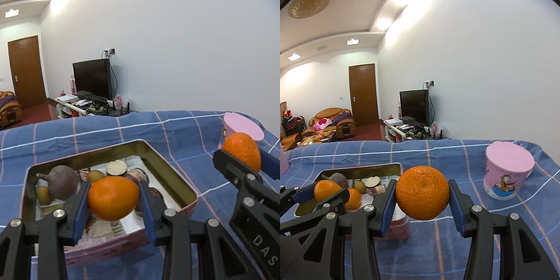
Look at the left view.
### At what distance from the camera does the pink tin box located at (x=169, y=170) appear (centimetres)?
20 centimetres

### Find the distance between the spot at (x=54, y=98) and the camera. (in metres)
3.25 metres

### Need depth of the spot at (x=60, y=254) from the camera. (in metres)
0.04 metres

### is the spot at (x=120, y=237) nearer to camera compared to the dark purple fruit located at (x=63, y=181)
yes

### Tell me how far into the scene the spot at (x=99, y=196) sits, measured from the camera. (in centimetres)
9 centimetres

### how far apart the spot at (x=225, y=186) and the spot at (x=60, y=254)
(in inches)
10 inches

